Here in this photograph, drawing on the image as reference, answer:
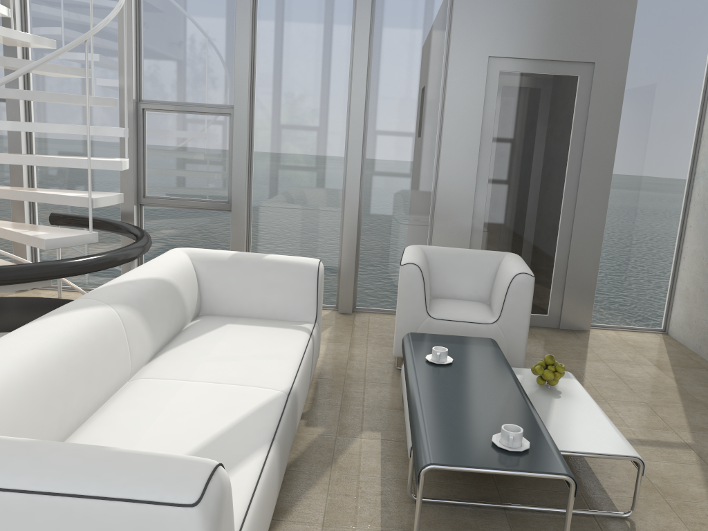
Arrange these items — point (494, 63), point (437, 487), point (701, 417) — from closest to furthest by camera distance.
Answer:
point (437, 487) < point (701, 417) < point (494, 63)

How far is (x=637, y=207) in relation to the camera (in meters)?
4.94

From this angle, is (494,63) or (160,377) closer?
(160,377)

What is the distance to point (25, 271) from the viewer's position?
121 inches

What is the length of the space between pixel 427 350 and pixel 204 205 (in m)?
2.68

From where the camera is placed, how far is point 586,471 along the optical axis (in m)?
2.81

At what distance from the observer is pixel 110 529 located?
4.08ft

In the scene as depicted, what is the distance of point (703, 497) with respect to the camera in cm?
265

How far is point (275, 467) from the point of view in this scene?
7.00 feet

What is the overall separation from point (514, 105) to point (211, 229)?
263 centimetres

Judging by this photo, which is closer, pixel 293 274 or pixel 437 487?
pixel 437 487

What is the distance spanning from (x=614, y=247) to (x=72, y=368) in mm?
4270

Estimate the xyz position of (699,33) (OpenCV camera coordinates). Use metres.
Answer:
(2.62, -1.76, 4.66)

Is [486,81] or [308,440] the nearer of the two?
[308,440]

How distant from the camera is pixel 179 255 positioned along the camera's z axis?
11.5ft

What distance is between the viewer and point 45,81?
4.94 m

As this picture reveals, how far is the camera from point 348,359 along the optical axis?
13.2 ft

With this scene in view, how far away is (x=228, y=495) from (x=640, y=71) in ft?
15.2

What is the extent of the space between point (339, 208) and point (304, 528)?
3.13 metres

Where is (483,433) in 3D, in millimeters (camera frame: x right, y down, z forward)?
(476, 618, 2252)

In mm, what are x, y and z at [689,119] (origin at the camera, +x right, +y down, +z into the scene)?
(2621, -1136, 4787)

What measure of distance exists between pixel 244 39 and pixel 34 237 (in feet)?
7.50

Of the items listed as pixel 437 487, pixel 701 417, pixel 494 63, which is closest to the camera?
pixel 437 487
